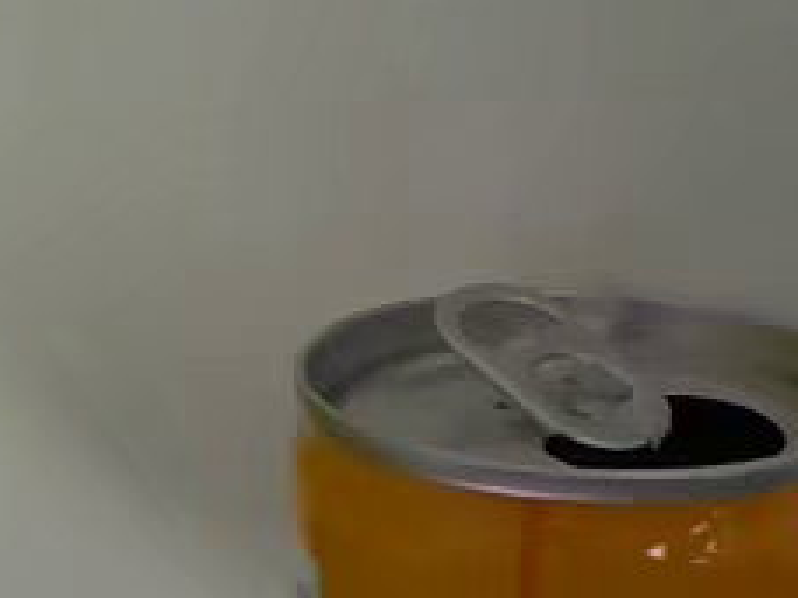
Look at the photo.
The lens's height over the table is 13 cm.
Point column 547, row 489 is 5 cm above the table.
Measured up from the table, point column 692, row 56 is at 0 cm.
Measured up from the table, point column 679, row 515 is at 5 cm.
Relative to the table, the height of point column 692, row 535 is 5 cm.
